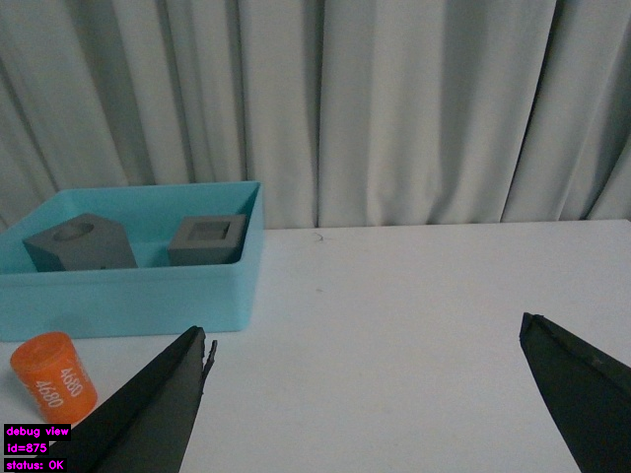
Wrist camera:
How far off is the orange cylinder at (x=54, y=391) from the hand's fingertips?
369 millimetres
